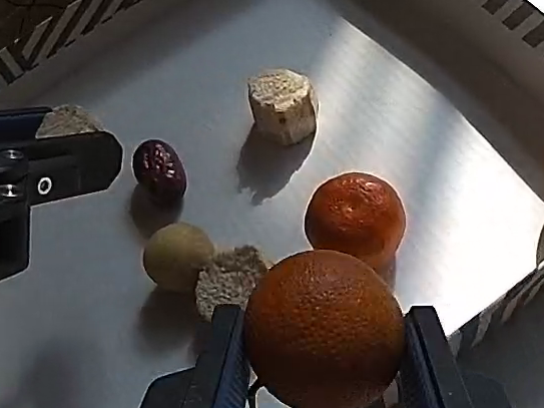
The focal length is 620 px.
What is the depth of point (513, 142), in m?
0.230
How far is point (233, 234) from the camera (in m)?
0.232
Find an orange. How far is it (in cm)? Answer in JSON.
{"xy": [327, 341], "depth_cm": 10.6}
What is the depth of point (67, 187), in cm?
17.4
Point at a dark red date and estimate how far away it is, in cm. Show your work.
Position in the image: (159, 173)
Opposite edges: (141, 144), (178, 200)
Size in the image = sqrt((178 - 141)^2 + (200 - 144)^2) = 67 px
Actual size ≈ 2.7 cm
Distance from the camera = focal length * actual size / size in the image = 620 * 2.7 / 67 = 25.0 cm
